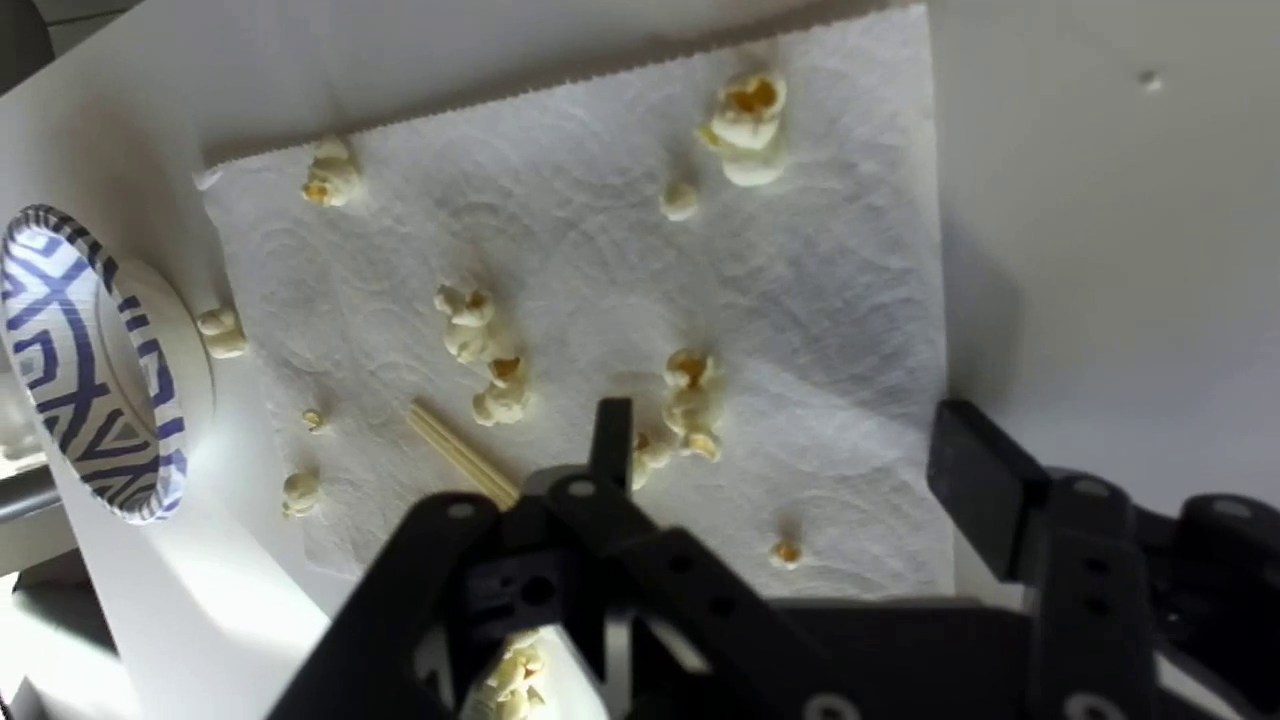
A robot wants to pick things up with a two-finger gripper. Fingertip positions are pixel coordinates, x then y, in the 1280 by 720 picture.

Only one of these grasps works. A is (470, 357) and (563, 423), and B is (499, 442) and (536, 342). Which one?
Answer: B

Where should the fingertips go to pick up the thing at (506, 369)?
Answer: [[500, 464], [528, 307]]

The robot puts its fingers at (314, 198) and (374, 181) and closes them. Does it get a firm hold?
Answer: Yes

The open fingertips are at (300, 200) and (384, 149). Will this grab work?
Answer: Yes

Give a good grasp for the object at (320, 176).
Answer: [[291, 198], [390, 145]]

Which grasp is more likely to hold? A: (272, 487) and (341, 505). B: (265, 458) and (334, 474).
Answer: A

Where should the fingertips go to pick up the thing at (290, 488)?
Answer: [[272, 484], [340, 503]]

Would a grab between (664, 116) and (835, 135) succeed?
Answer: Yes

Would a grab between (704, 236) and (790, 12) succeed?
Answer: No

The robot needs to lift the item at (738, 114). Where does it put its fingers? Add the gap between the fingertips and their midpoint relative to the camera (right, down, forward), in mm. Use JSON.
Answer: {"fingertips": [[671, 118], [825, 136]], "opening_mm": 39, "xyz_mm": [23, -54, 167]}

